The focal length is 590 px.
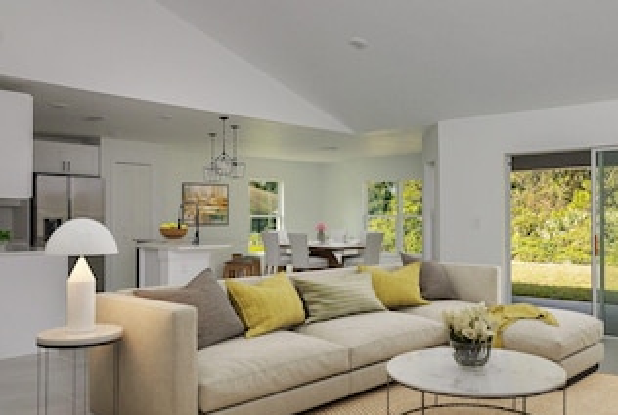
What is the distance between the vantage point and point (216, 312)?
3.73 m

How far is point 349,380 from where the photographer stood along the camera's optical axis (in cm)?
384

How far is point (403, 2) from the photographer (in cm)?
516

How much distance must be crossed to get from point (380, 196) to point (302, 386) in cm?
821

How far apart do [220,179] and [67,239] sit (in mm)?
7626

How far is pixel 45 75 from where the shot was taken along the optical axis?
18.2ft

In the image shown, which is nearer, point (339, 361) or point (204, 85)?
point (339, 361)

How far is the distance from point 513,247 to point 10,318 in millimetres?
5141

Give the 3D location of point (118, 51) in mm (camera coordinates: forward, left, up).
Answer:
(6054, 1818, 1509)

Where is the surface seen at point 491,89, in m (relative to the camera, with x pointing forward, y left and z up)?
(6.20, -1.97, 1.27)

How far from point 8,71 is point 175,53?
5.50ft

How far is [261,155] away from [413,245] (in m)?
3.30

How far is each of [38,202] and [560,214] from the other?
6176 millimetres

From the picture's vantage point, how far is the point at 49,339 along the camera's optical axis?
3.02 meters

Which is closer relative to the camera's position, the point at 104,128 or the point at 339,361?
the point at 339,361

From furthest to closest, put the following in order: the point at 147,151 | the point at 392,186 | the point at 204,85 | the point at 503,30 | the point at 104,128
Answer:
the point at 392,186, the point at 147,151, the point at 104,128, the point at 204,85, the point at 503,30

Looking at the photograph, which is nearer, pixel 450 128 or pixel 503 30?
pixel 503 30

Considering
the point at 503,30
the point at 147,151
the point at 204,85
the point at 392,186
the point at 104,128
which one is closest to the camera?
the point at 503,30

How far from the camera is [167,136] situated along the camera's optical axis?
872cm

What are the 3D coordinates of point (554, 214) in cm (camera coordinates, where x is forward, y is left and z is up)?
(648, -280, -8)

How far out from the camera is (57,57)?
5.62 m

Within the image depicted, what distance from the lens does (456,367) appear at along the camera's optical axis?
3283mm

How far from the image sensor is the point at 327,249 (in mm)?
9727
